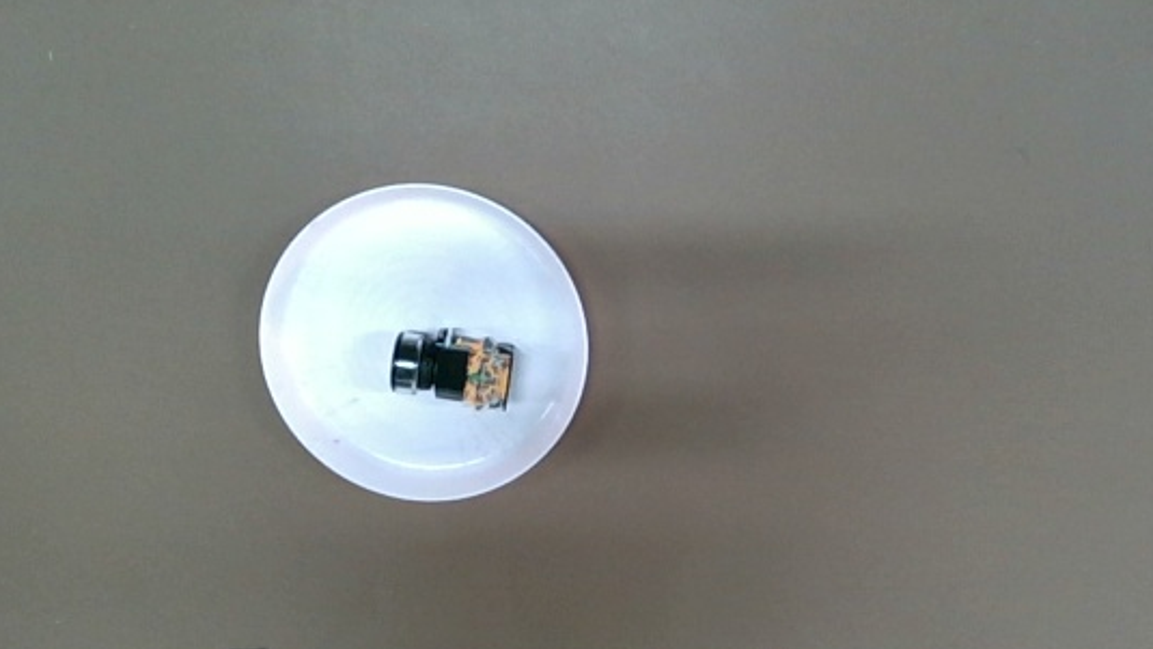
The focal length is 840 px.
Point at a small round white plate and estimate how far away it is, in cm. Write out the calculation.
Location: (404, 257)
Opposite edges: (259, 341), (587, 341)
Apparent size = 587 - 259 = 328 px
True size ≈ 18.5 cm
Distance from the camera = focal length * true size / apparent size = 840 * 18.5 / 328 = 47.4 cm
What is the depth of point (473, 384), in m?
0.47
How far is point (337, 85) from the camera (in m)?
0.45
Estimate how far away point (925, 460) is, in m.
0.51
